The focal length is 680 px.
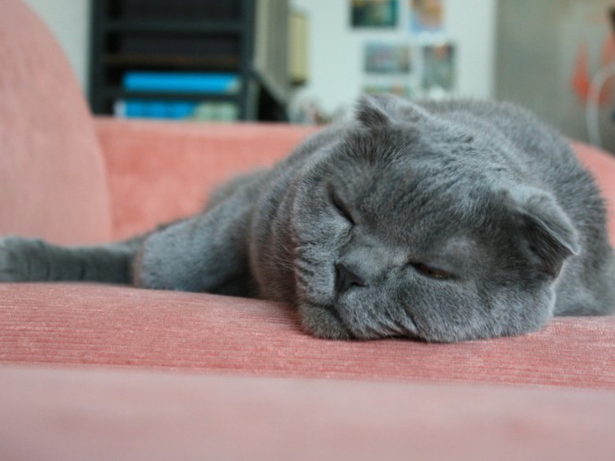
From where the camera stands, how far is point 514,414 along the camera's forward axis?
0.41 metres

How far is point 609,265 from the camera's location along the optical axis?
111 centimetres

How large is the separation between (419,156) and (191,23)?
190 centimetres

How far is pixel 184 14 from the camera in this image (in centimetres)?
257

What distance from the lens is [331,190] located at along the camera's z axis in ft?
2.83

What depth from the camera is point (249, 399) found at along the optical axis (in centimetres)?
43

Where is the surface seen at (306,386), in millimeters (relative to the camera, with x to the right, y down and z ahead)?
(-1, 107, 463)

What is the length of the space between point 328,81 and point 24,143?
2.78 m

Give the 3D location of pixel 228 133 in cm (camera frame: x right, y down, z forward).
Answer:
(-23, -29, 200)

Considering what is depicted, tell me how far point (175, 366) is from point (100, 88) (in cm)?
222

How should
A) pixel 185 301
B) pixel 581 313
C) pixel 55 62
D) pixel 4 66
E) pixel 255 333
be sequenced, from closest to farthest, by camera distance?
pixel 255 333 < pixel 185 301 < pixel 581 313 < pixel 4 66 < pixel 55 62

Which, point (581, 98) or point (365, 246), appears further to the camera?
point (581, 98)

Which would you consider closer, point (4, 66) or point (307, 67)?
point (4, 66)

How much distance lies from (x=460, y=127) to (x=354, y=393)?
60cm

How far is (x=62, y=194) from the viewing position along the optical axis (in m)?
1.48

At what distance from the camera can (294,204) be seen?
89cm

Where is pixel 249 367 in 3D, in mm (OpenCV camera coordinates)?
(-54, 128, 633)

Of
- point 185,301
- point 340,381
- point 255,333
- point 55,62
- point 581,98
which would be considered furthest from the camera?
point 581,98

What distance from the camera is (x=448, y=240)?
0.80m

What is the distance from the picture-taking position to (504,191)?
805 millimetres

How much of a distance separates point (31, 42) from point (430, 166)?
3.37 feet

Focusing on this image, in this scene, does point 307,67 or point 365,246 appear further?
point 307,67

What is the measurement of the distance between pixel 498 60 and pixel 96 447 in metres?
3.70
